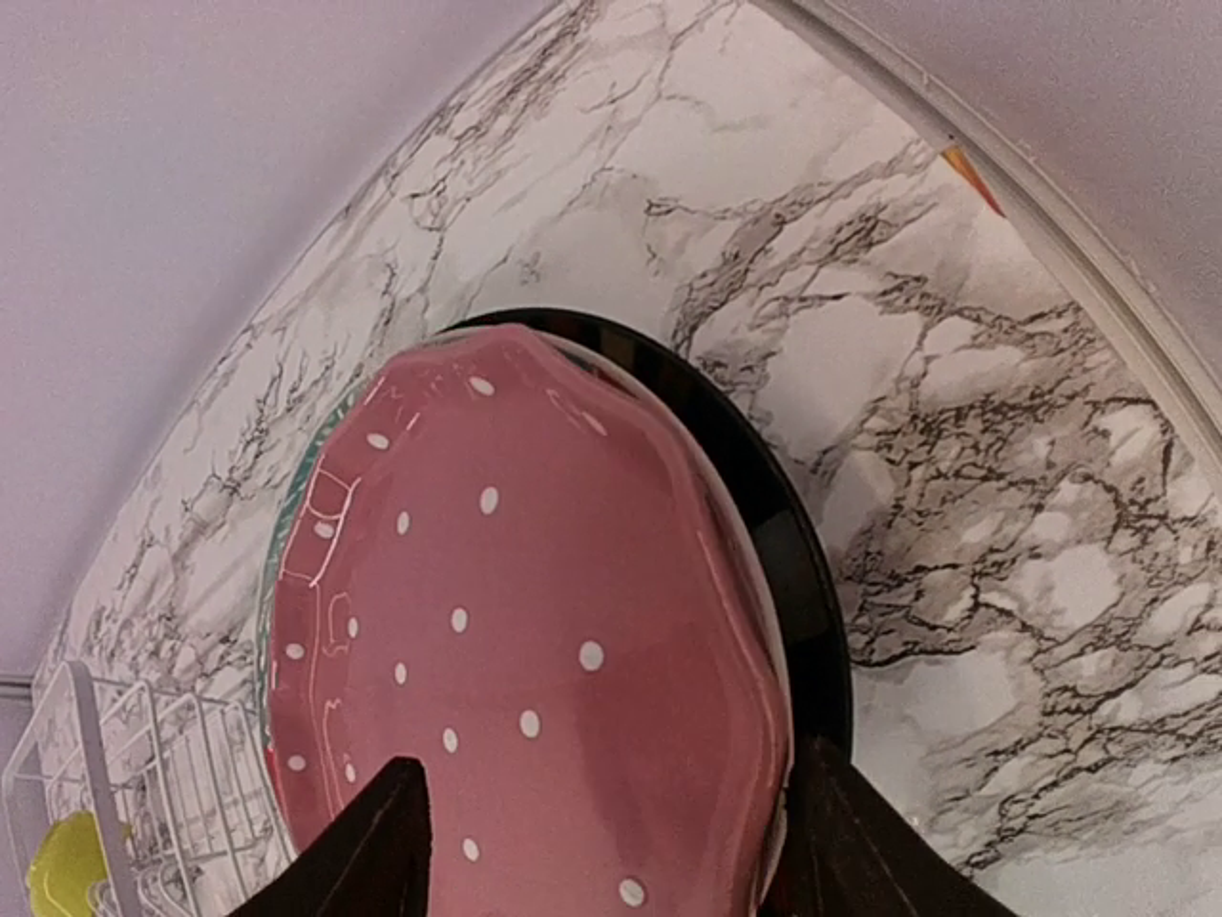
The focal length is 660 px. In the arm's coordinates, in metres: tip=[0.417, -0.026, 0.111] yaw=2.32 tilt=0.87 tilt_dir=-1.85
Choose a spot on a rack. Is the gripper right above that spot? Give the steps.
Rack: at (188, 835)
Going straight down, the gripper lands at: (675, 756)
Gap right in the image: about -0.403 m
Gap up in the image: about -0.139 m
Image right, in the arm's axes = (cos(yaw), sin(yaw)) = (cos(2.32), sin(2.32)) = (-0.681, 0.732)
Image up, in the arm's axes = (-sin(yaw), cos(yaw)) = (-0.732, -0.681)
Move = gap right * image right + gap up * image up = -0.403 * (-0.681, 0.732) + (-0.139) * (-0.732, -0.681) = (0.376, -0.200) m
New position = tip + move = (0.417, -0.026) + (0.376, -0.200) = (0.793, -0.226) m
Length of the move = sqrt(0.376^2 + (-0.200)^2) = 0.426 m
Lined up (within 0.02 m)? 0.426 >= 0.02, so no
